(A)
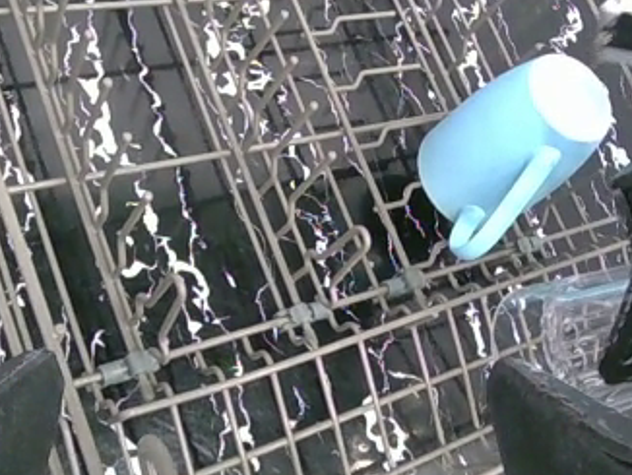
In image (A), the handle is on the right.
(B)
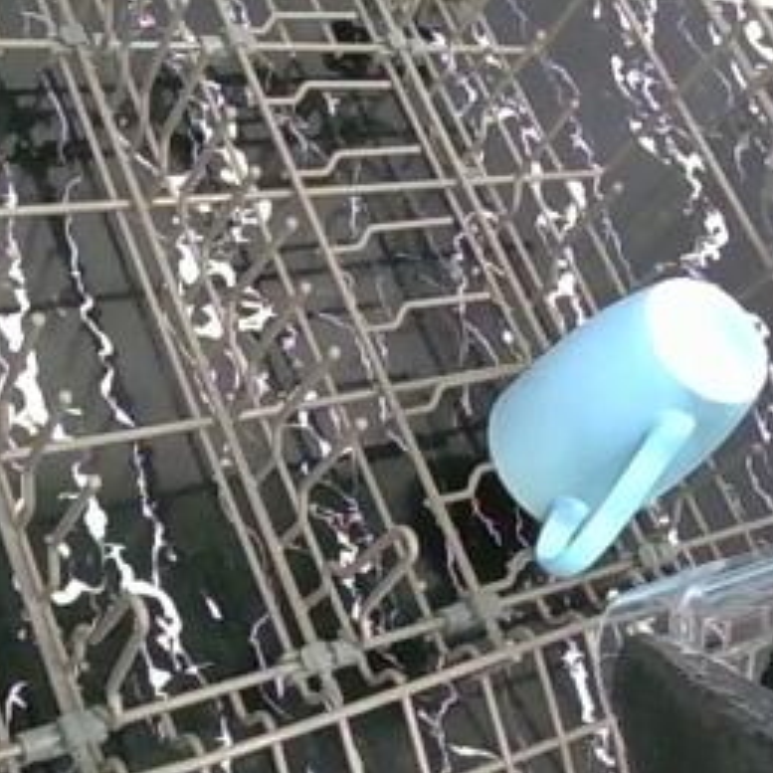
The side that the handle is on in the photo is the right.
